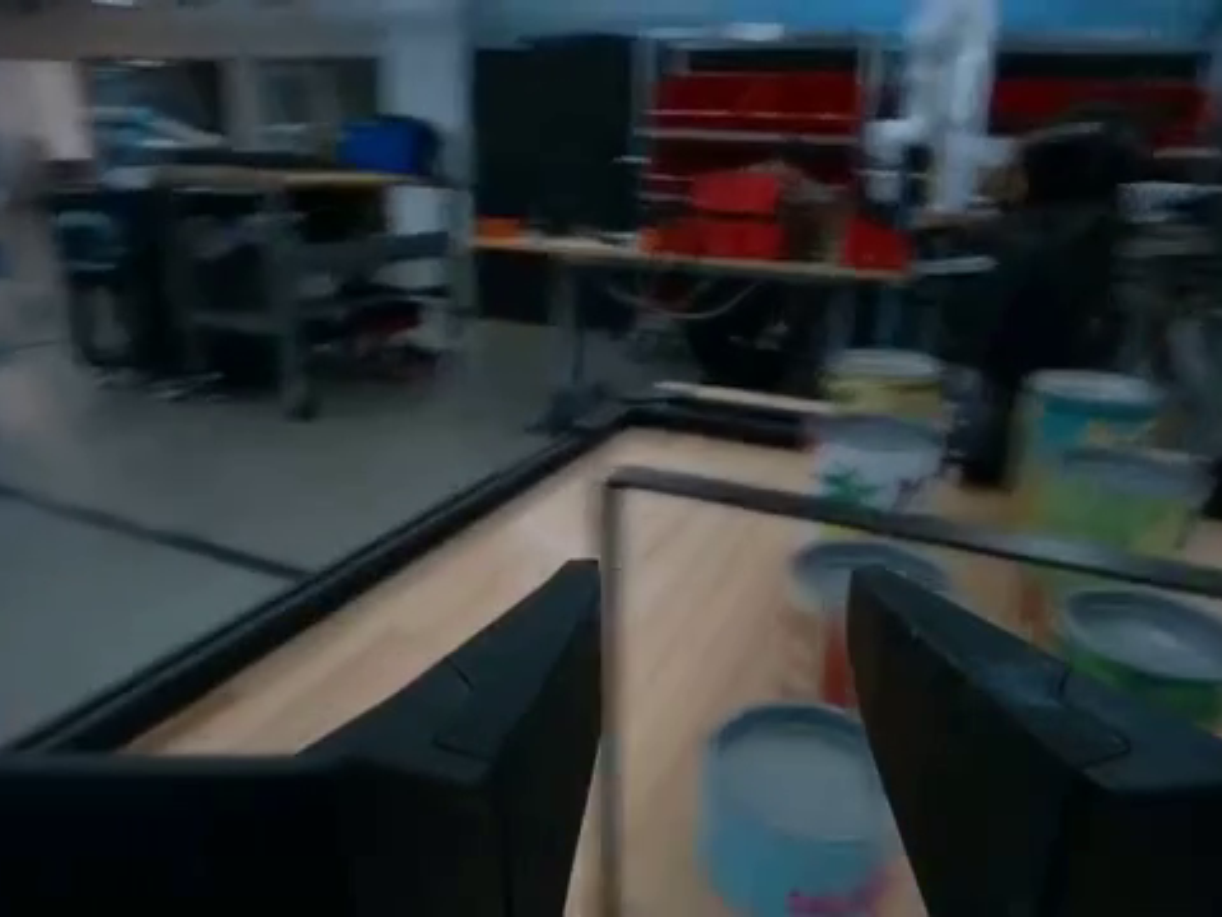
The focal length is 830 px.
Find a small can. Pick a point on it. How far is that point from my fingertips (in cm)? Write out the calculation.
Where the fingertips would meet: pixel (744, 611), depth ~ 11.0 cm
Small can: pixel (879, 380), depth ~ 45.7 cm
Ahead = object depth - fingertip depth = 45.7 - 11.0 = 34.7 cm
Right of the fingertips ~ 10.7 cm
Down from the fingertips ~ -6.7 cm
Straight-line distance = sqrt(ahead**2 + right**2 + down**2) = sqrt(34.7**2 + 10.7**2 + (-6.7)**2) = 36.9 cm
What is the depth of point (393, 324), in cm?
430.5
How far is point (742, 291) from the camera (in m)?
3.668
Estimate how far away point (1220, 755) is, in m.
0.061
